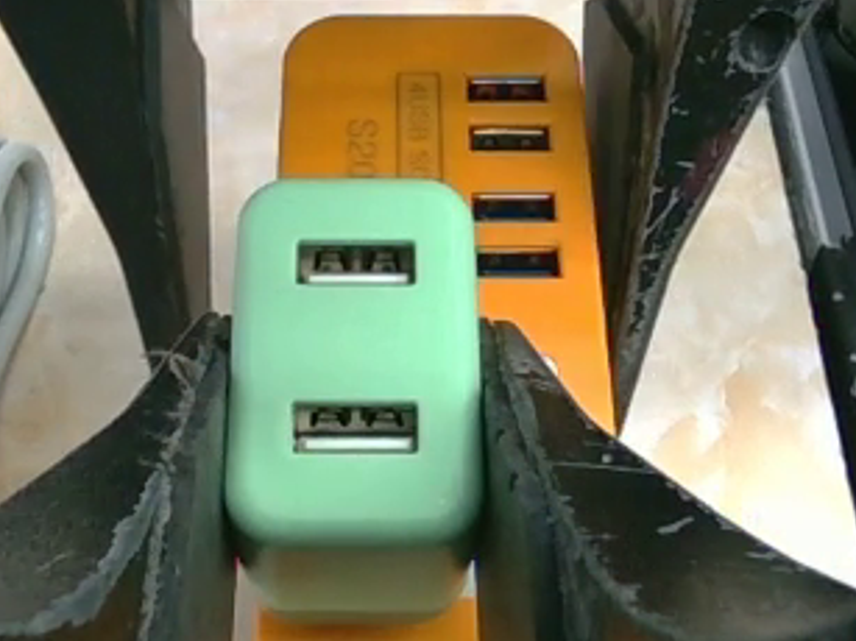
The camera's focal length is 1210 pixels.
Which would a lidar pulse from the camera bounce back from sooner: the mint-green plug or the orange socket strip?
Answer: the mint-green plug
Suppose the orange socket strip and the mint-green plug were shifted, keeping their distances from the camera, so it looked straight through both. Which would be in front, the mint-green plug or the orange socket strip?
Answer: the mint-green plug
